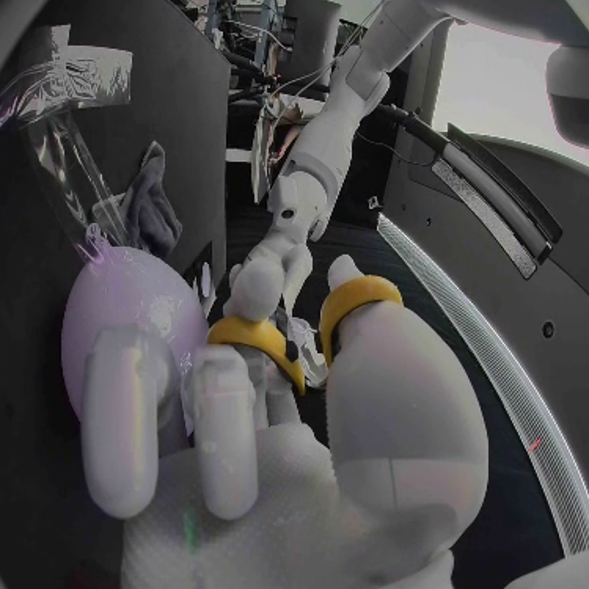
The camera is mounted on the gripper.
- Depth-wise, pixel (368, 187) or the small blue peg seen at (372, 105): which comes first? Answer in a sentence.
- This image doesn't seem to have a small blue peg in it.
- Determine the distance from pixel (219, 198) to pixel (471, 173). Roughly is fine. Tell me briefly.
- Just about 30in.
